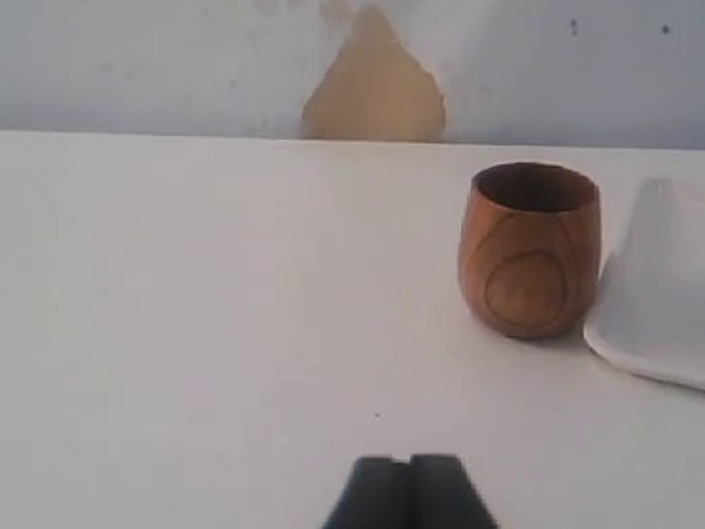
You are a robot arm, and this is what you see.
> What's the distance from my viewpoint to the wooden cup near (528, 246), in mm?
Estimated at 391 millimeters.
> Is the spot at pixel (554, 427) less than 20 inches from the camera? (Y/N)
Y.
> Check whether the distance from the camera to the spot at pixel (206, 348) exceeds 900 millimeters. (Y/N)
N.
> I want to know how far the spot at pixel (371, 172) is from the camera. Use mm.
Roughly 590 millimeters from the viewpoint.
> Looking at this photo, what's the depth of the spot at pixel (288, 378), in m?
I'd estimate 0.389 meters.
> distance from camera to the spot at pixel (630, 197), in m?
Roughly 0.556 meters from the viewpoint.
